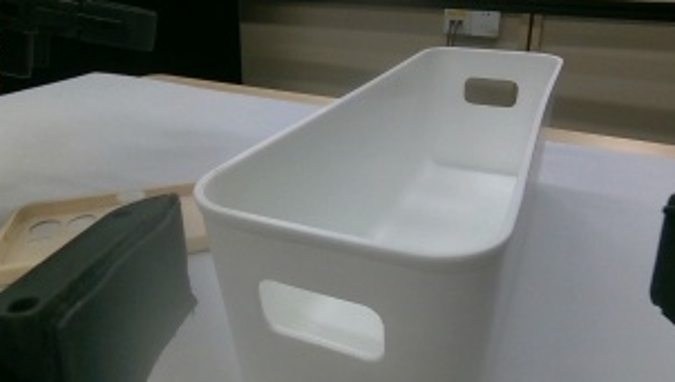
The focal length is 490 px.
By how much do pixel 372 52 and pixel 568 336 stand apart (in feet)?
4.972

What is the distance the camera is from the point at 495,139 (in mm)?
368

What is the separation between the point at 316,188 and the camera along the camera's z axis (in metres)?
0.230

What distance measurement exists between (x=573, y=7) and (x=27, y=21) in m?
1.064

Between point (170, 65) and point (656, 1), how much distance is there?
54.56 inches

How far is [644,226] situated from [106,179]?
39.6cm

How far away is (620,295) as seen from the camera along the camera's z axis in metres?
0.248

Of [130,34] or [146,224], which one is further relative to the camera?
[130,34]

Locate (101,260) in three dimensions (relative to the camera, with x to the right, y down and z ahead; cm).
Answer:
(-3.2, 0.9, 6.9)

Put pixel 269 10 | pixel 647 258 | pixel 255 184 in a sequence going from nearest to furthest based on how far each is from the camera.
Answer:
pixel 255 184 < pixel 647 258 < pixel 269 10

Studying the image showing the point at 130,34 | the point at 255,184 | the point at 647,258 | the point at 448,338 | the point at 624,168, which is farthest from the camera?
the point at 624,168

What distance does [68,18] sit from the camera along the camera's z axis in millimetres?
294

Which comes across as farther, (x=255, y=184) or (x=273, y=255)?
(x=255, y=184)

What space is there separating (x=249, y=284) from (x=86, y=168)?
32.6 cm

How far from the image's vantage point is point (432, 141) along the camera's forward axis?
38.5 cm

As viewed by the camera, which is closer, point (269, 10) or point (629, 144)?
point (629, 144)

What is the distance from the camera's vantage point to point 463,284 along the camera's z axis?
0.121m

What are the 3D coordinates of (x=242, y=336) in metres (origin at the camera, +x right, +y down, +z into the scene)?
(-0.032, 0.049, 0.168)

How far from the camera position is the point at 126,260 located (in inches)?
2.88

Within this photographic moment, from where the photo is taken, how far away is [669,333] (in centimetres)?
22.3

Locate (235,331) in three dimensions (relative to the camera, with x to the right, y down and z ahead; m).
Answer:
(-0.034, 0.048, 0.169)

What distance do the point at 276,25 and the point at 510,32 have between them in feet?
2.730

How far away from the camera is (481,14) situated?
4.626 feet
